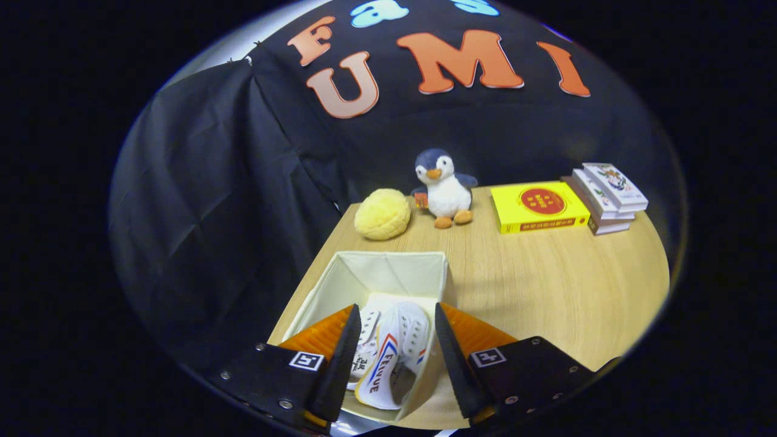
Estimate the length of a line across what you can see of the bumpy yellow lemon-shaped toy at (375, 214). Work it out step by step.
Physical span: about 14.8 cm
Opposite edges: (355, 214), (410, 214)
Apparent span = 410 - 355 = 55 px
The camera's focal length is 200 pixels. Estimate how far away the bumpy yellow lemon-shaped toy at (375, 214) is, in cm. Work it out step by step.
Distance = focal length * physical span / apparent span = 200 * 14.8 / 55 = 53.8 cm
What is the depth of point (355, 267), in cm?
33.7
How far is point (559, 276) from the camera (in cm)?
28.7
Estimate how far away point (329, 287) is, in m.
0.291
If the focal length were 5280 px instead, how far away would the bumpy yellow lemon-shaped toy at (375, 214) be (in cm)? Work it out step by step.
Distance = focal length * physical span / apparent span = 5280 * 14.8 / 55 = 1420.8 cm
